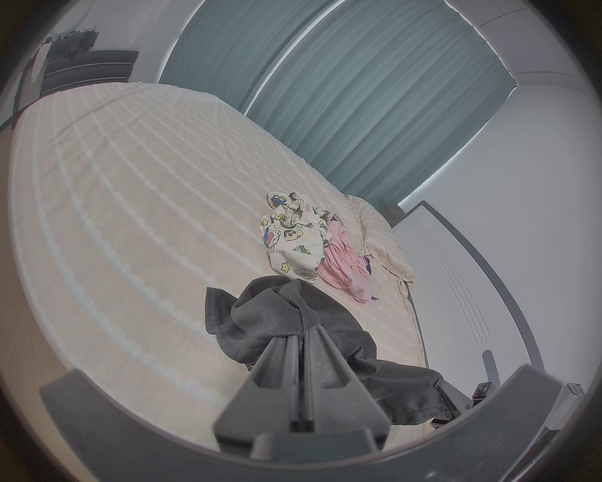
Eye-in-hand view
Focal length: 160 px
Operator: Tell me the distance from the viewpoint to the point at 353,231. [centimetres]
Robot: roughly 83.4 centimetres
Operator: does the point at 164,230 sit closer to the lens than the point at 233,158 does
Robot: yes
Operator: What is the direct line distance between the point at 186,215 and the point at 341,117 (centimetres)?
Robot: roughly 153.0 centimetres
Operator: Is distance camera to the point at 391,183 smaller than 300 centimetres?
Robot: yes
